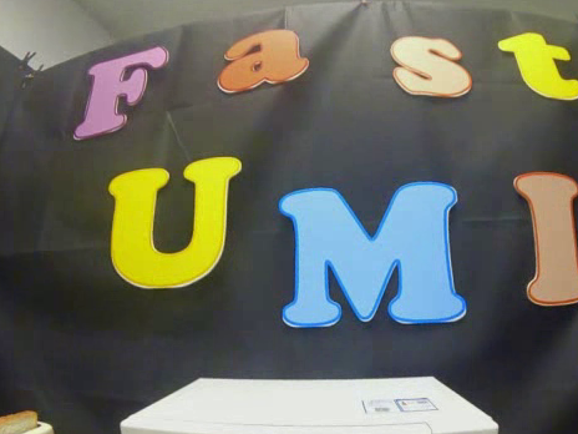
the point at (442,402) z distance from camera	40.5 centimetres.
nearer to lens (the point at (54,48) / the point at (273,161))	The point at (273,161).
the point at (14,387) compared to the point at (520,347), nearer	The point at (520,347).
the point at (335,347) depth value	68.5 centimetres.
